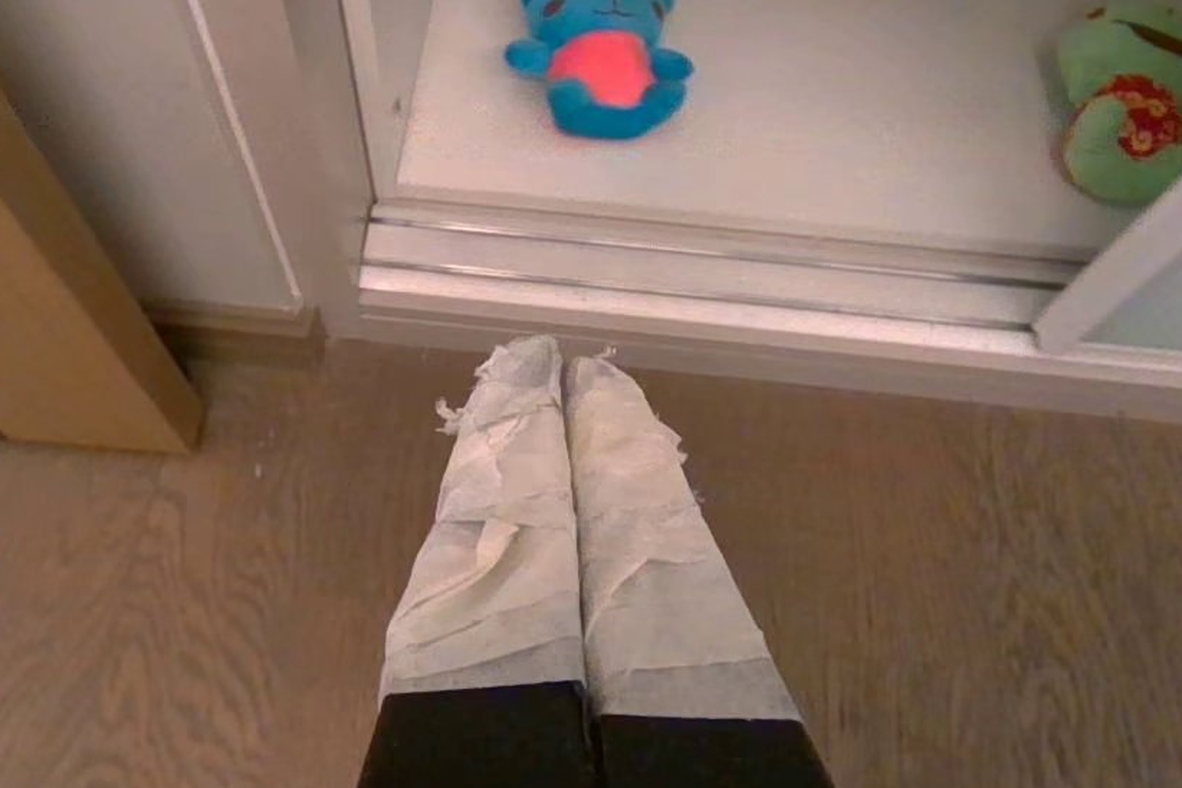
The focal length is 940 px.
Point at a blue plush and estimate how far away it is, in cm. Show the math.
Location: (594, 3)
Opposite edges: (515, 70), (659, 36)
Size in pixels = sqrt((659 - 515)^2 + (70 - 36)^2) = 148 px
True size: about 12.5 cm
Distance = focal length * true size / size in pixels = 940 * 12.5 / 148 = 79.4 cm
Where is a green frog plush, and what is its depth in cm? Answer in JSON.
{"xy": [1143, 51], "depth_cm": 74.1}
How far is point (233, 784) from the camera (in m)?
0.676
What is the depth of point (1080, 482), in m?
0.763
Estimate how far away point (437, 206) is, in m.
0.795
